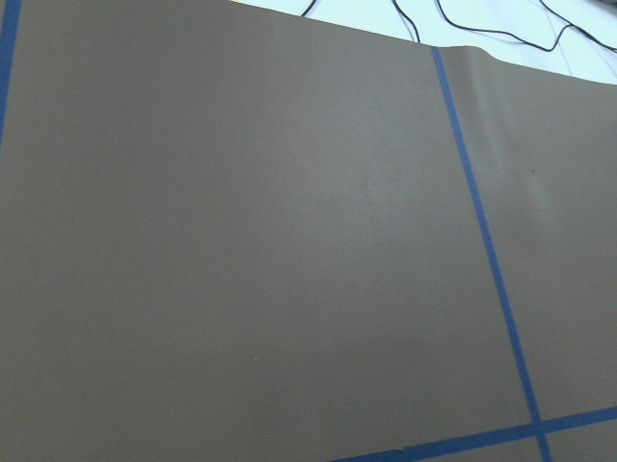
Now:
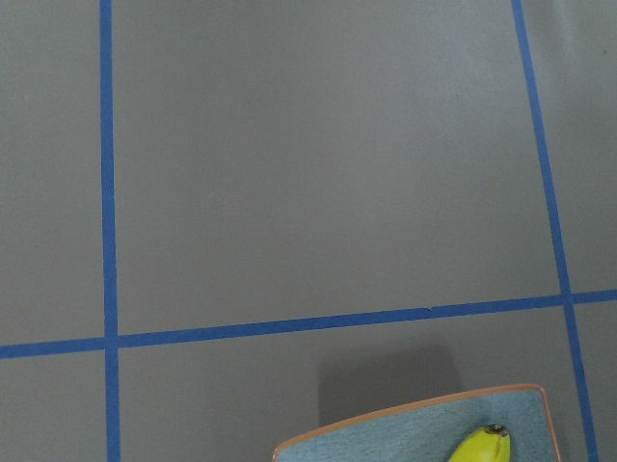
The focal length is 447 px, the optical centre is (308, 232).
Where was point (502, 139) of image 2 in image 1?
[455, 248]
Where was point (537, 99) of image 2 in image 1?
[482, 210]
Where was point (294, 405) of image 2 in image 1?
out of view
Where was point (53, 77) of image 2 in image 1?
out of view
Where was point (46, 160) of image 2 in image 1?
out of view
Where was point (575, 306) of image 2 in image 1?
[547, 436]
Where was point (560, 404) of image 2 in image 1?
out of view
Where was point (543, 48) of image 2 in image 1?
[481, 162]
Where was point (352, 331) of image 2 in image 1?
out of view
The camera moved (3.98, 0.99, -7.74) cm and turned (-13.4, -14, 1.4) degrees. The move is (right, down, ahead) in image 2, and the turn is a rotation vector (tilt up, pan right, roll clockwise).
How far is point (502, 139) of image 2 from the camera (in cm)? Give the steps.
Same point in image 1: (455, 248)
Lens distortion: small
Corrected for the turn = (455, 248) rotated by (13.4, 14, -1.4) degrees = (594, 131)
Disparity in x = 594 - 502 = 92 px
Pixels from centre = 594 - 308 = 286 px
Depth = (focal length * move right - pixels from centre * move ahead) / disparity = (447 * 3.98 - 286 * (-7.74)) / 92 = (1779.06 - (-2213.64)) / 92 = 3992.7 / 92 = 43.4 cm
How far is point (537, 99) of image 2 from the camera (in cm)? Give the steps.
Same point in image 1: (482, 210)
Lens distortion: small
Corrected for the turn = (482, 210) rotated by (13.4, 14, -1.4) degrees = (634, 83)
Disparity in x = 634 - 537 = 97 px
Pixels from centre = 634 - 308 = 326 px
Depth = (focal length * move right - pixels from centre * move ahead) / disparity = (447 * 3.98 - 326 * (-7.74)) / 97 = (1779.06 - (-2523.24)) / 97 = 4302.3 / 97 = 44.4 cm
